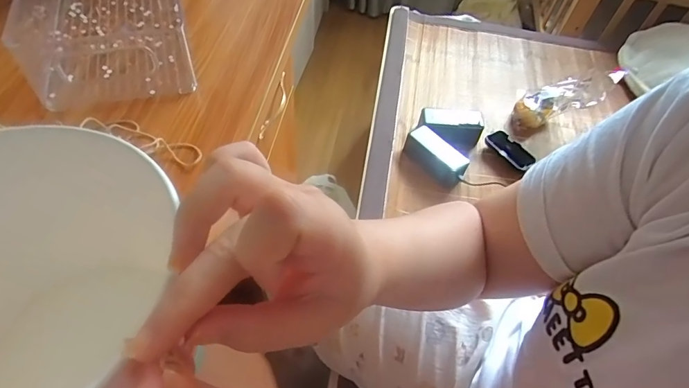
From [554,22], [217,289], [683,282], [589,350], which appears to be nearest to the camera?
[217,289]

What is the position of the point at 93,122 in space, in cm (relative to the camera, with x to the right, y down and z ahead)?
(-22.8, -6.5, 38.9)

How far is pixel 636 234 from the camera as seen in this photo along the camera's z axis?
0.863 feet

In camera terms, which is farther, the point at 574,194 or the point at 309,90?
the point at 309,90

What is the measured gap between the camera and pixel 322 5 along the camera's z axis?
171.6 cm

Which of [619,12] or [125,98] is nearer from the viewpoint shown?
[125,98]

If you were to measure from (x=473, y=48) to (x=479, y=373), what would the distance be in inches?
33.43

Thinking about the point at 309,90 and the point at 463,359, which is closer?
the point at 463,359

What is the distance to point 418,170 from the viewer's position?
868 millimetres

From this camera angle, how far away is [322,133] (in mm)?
1591

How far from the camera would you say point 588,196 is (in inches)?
11.82

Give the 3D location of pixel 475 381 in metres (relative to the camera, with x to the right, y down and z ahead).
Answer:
(0.139, 0.200, 0.455)

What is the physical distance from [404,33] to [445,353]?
2.789 feet

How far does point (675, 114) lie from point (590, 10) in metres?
1.148

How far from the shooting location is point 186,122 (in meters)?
0.435

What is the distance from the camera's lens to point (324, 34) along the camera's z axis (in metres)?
1.658

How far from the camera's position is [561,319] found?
12.42 inches

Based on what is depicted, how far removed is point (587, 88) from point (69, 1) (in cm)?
87.5

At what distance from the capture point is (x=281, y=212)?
0.507ft

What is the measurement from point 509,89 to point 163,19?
30.03 inches

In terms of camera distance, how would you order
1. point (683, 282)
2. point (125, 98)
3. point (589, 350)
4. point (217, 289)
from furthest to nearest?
1. point (125, 98)
2. point (589, 350)
3. point (683, 282)
4. point (217, 289)

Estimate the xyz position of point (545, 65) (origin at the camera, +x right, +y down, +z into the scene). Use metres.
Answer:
(0.482, -0.309, 1.025)

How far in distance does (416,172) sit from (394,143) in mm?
78
